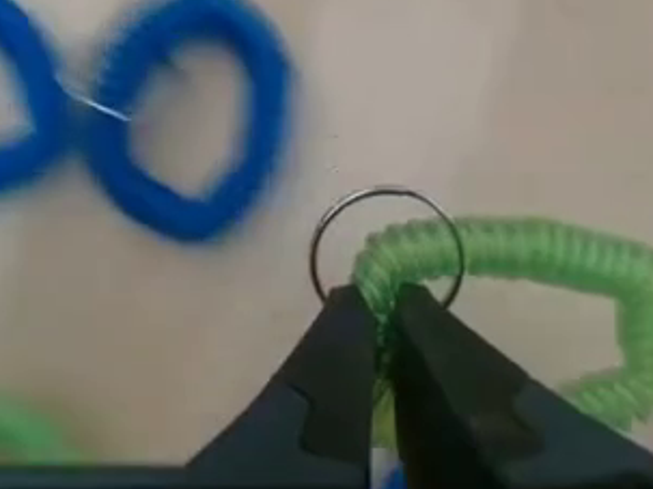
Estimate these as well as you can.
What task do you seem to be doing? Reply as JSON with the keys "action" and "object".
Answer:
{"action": "grasping", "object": "green coiled loop with a ring"}
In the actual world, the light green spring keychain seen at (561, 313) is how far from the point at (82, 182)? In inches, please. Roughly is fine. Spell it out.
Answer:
four inches
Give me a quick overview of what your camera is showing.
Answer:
My dark gripper fingers reach in from the bottom, at a green coiled loop that has a metal ring on it. Blue coiled loops lie at the upper left, and a blurry green shape is at the lower left. Everything is on a plain, pale beige surface.
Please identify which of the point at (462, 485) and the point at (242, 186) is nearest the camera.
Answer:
the point at (462, 485)
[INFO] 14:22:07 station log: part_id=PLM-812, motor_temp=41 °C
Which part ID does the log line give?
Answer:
PLM-812
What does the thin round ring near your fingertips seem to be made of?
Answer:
It seems to be made of shiny metal.
